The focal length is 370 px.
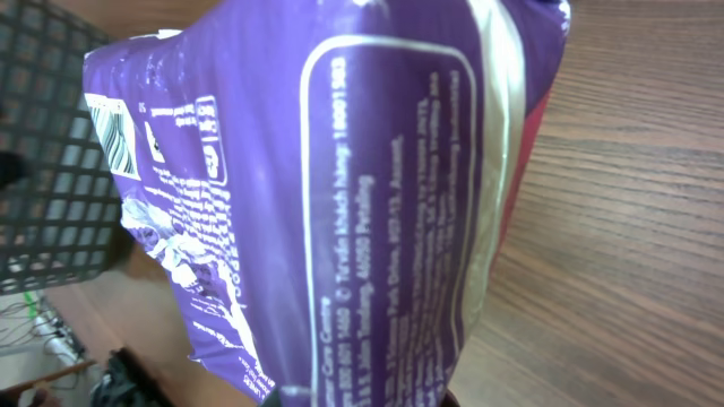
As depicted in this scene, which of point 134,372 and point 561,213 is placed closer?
point 561,213

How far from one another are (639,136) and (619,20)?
9.7cm

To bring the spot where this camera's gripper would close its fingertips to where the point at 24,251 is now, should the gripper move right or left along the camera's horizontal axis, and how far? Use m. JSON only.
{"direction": "left", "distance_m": 0.406}

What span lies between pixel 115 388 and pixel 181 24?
1.869 ft

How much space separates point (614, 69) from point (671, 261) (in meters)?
0.152

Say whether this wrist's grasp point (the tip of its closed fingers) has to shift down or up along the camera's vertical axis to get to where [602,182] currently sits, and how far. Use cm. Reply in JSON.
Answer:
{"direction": "up", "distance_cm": 5.0}

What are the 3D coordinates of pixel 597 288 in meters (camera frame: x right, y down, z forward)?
(0.181, 0.066, 0.276)

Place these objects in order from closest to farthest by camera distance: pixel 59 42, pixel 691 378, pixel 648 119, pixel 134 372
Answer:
pixel 691 378
pixel 648 119
pixel 59 42
pixel 134 372

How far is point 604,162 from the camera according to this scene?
0.284 m

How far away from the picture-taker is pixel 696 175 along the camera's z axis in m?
0.256

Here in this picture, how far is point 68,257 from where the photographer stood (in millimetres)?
491

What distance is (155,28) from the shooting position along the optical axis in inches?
25.07

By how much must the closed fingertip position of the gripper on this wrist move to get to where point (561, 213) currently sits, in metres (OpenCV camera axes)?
(0.164, -0.026, 0.200)

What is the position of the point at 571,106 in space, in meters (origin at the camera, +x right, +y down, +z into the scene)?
(0.176, -0.078, 0.300)

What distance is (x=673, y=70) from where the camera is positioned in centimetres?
27.0

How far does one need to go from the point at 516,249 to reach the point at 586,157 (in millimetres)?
91

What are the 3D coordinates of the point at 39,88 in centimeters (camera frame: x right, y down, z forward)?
(-35.5, -12.6, 40.4)

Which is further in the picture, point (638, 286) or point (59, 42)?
point (59, 42)

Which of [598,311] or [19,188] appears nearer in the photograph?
[598,311]

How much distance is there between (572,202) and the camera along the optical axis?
29.1 cm

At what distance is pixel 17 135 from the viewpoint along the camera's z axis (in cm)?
39.9

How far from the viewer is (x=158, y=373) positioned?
0.518 metres

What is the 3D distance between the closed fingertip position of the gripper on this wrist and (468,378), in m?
0.265

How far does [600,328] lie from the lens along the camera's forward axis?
272 millimetres

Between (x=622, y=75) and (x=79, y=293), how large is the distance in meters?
0.841

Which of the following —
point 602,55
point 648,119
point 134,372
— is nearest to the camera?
point 648,119

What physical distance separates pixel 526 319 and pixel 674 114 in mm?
188
